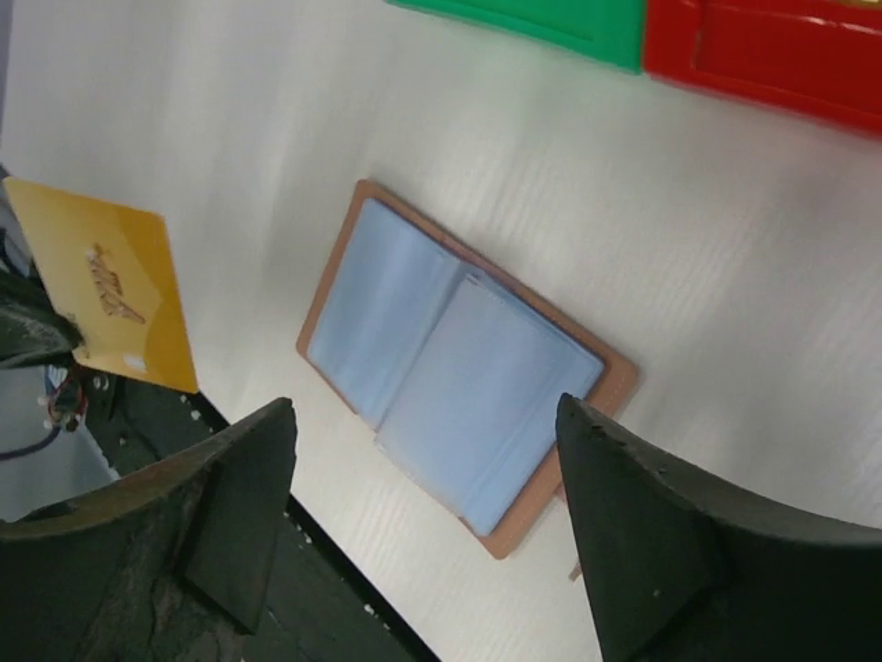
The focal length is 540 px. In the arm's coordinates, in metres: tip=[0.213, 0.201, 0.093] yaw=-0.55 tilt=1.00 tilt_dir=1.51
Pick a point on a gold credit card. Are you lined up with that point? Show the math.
Gold credit card: at (102, 254)
Where the gripper would land if lowered straight down: (551, 381)
Gap right in the image ~ -0.112 m
Gap up in the image ~ 0.046 m
Image right, in the arm's axes = (cos(yaw), sin(yaw)) = (cos(-0.55), sin(-0.55)) = (0.853, -0.523)
Image up, in the arm's axes = (-sin(yaw), cos(yaw)) = (0.523, 0.853)
Move = gap right * image right + gap up * image up = -0.112 * (0.853, -0.523) + 0.046 * (0.523, 0.853) = (-0.071, 0.098) m
Target = tip + move = (0.213, 0.201) + (-0.071, 0.098) = (0.142, 0.299) m
Length of the move = sqrt((-0.071)**2 + 0.098**2) = 0.121 m
Lined up (within 0.02 m)? 0.121 >= 0.02, so no
